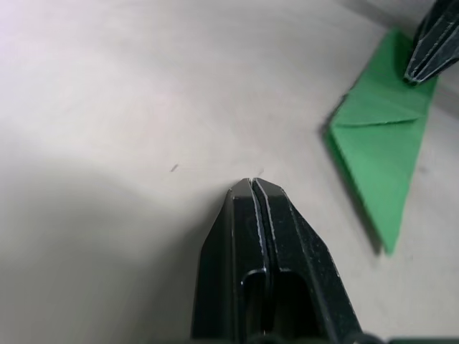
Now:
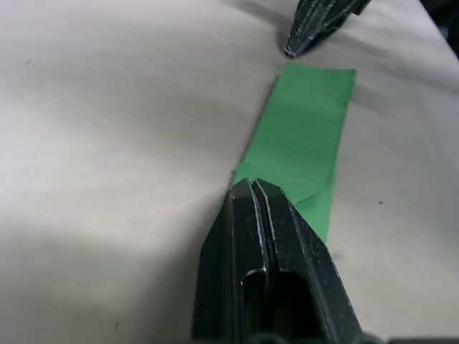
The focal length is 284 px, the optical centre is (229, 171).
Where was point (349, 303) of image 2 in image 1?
on the gripper
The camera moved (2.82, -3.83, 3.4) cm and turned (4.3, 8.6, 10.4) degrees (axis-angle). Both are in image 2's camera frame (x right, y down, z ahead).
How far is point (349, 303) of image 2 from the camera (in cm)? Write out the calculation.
In image 1: it moves with the camera, so can't triangulate
Depth by eye ≈ 5.6 cm
